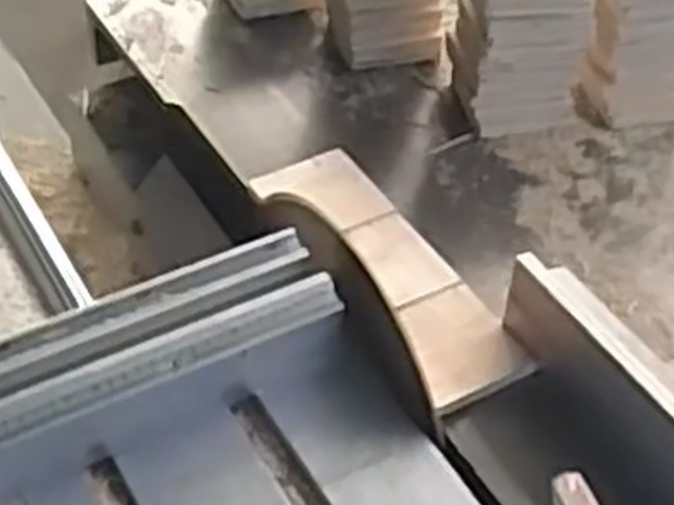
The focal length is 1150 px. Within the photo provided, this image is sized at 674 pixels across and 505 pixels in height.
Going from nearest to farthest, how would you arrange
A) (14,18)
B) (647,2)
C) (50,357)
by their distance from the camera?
(50,357) < (647,2) < (14,18)

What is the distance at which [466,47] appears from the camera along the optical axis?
1.012 metres

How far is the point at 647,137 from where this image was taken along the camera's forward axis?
1.017 meters

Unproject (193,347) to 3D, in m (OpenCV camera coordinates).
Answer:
(-0.095, 0.063, 0.757)

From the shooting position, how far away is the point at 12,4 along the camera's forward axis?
2.254 m

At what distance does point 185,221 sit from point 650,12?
431 mm

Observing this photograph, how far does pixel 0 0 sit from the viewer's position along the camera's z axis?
226.7 cm

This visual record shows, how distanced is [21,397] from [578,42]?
555 millimetres

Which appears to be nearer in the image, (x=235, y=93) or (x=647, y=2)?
(x=647, y=2)

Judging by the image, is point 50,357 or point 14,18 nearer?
point 50,357

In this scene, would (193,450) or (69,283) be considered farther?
(69,283)

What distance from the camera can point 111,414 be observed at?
77.6 cm

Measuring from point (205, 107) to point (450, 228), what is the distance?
26.9 centimetres

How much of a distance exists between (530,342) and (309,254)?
17.0cm

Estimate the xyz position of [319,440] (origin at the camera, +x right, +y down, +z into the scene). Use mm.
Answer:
(-12, 126, 772)

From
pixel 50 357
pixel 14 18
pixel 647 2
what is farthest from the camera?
pixel 14 18

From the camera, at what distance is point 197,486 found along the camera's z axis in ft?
2.456

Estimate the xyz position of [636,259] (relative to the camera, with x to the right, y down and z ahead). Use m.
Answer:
(0.234, 0.005, 0.910)

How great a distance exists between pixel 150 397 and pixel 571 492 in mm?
303

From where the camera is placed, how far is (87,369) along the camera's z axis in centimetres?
72.5

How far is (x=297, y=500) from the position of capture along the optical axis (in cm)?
74.1

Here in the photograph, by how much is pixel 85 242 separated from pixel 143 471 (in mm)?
418

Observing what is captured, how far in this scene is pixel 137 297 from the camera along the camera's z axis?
0.783m
